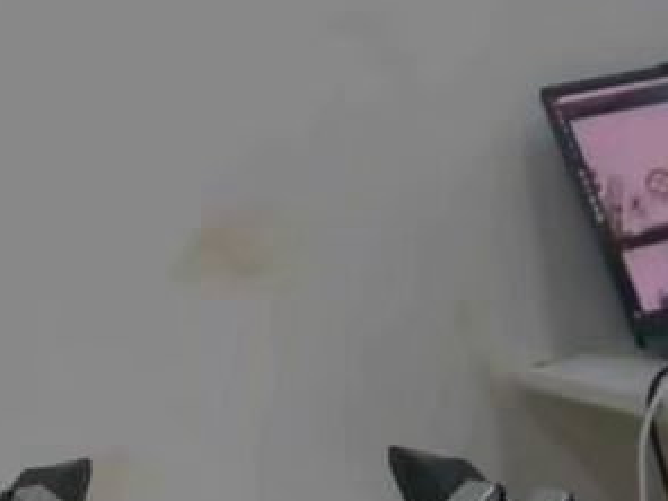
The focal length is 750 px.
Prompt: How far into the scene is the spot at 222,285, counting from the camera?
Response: 65.2 centimeters.

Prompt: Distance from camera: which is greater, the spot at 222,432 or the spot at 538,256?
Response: The spot at 538,256.

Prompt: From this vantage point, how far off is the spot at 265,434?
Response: 66.0 centimeters.

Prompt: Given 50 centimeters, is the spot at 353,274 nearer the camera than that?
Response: No.

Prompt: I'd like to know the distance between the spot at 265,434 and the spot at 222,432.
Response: 3.9 centimeters.

